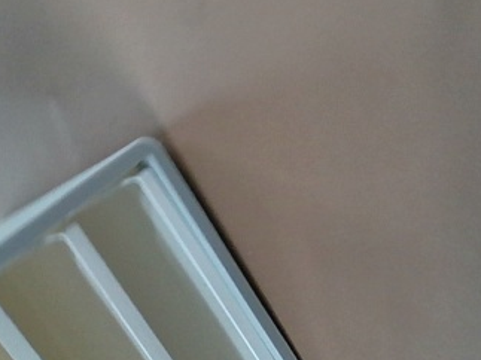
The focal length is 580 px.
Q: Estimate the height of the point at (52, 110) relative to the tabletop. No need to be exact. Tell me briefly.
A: It's 0 cm up.
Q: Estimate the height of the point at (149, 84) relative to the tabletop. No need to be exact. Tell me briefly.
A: Its height is 0 cm.
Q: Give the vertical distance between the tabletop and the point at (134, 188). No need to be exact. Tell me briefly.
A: Its height is 3 cm.
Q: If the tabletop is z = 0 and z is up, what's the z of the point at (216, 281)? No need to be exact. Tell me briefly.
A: Its height is 2 cm.
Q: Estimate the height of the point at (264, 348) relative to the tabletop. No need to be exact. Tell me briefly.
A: It's 2 cm up.
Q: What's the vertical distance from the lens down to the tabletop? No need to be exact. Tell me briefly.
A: The camera is at 25 cm.
